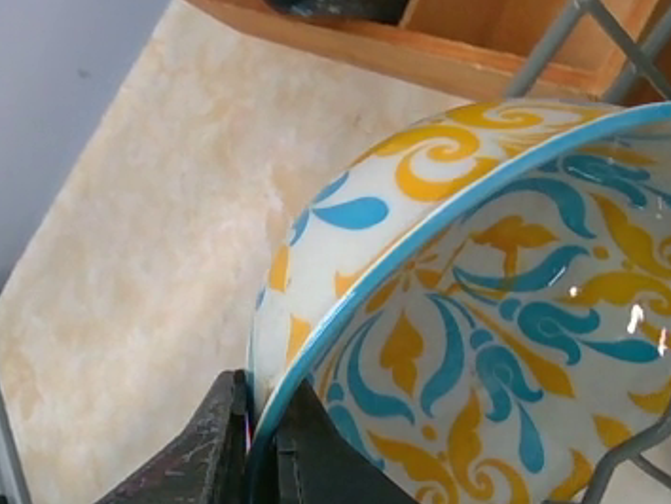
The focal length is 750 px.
Query: What distance separates the surface at <607, 127> from the surface at <421, 389>? Tell me briefly.
Result: Around 94 mm.
Query: How far back from the lens is the surface at <182, 184>? Tell me briefly.
Result: Maybe 425 mm.
Query: Distance of the yellow-and-blue bowl at <533, 323> from the lens? Answer in a sentence.
Result: It's about 194 mm away.
Query: what's the real distance the surface at <605, 218> to the yellow-and-blue bowl at <533, 323>
Answer in a sentence.
Result: My estimate is 33 mm.
